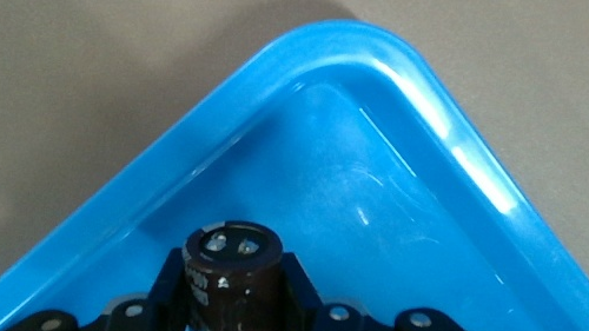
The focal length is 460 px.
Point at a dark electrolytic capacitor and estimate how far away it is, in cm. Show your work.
Location: (232, 257)
Edge pixels: (191, 308), (280, 308)
Apparent span = 280 - 191 = 89 px
True span ~ 2.6 cm
Distance = focal length * true span / apparent span = 460 * 2.6 / 89 = 13.4 cm
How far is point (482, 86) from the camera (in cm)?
17.7
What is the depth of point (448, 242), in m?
0.191
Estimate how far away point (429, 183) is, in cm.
17.9
